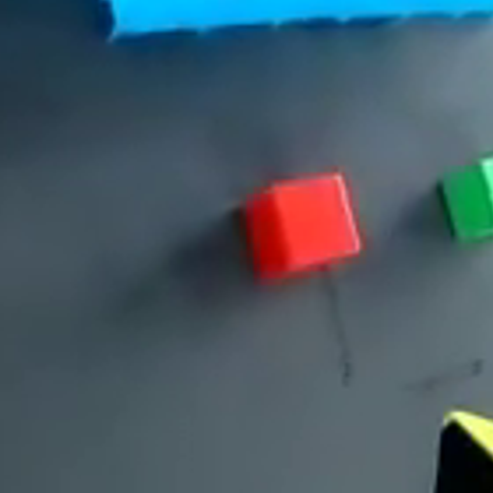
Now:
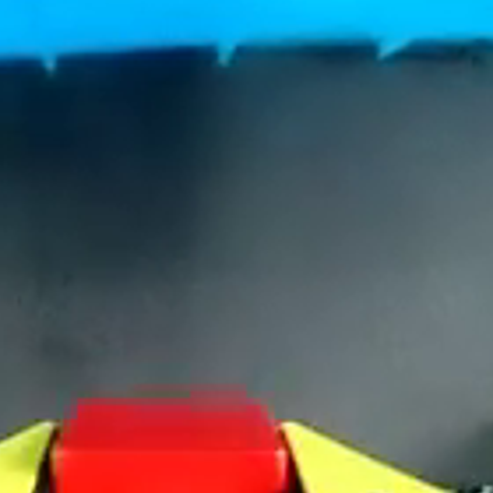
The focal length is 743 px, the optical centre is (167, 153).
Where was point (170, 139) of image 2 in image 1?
[257, 65]
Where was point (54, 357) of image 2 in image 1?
[225, 169]
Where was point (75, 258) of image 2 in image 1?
[226, 121]
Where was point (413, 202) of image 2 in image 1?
[365, 88]
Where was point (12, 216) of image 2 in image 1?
[193, 104]
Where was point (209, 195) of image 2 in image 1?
[278, 89]
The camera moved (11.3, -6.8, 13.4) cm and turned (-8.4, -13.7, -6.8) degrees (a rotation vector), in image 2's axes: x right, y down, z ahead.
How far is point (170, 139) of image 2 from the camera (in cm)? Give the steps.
In image 1: (257, 65)
Lens distortion: small
With the camera's turn undone = (257, 65) rotated by (8.4, 13.7, 6.8) degrees = (470, -34)
Disparity in x = 470 - 170 = 300 px
Pixels from centre = 470 - 167 = 303 px
Depth = (focal length · move right - pixels from centre · move ahead) / disparity = (743 · 11.3 - 303 · 13.4) / 300 = (8395.9 - 4060.2) / 300 = 4335.7 / 300 = 14.5 cm
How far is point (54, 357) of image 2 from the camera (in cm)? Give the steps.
In image 1: (225, 169)
Lens distortion: too large to triangulate
Estimated depth ≈ 13.9 cm
